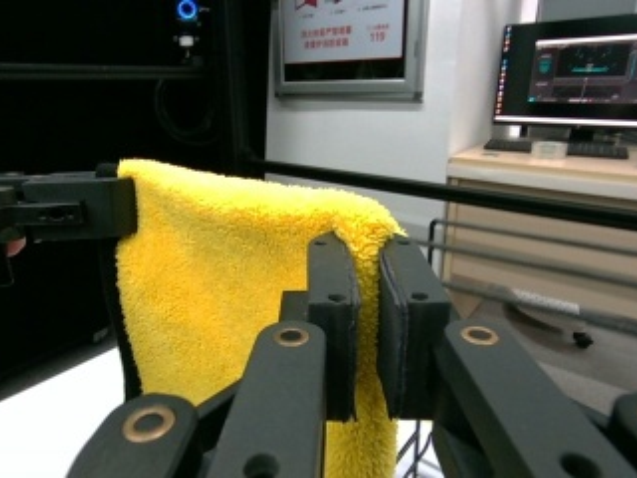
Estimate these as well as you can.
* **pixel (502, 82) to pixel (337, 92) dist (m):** 0.64
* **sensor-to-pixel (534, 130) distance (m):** 1.74
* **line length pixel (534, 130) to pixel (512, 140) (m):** 0.28
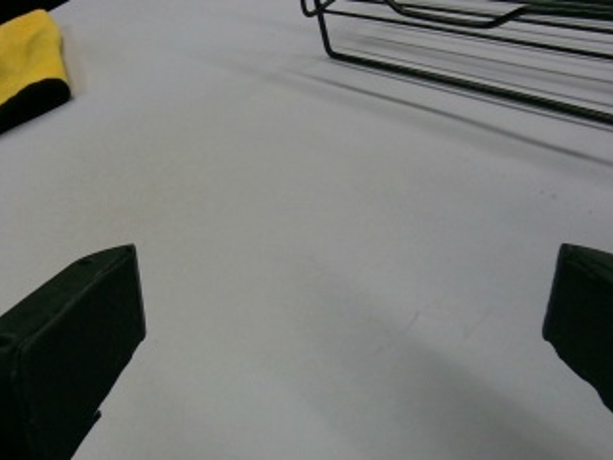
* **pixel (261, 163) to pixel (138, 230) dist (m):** 0.07
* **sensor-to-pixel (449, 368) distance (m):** 0.14
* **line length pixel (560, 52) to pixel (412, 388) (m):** 0.21
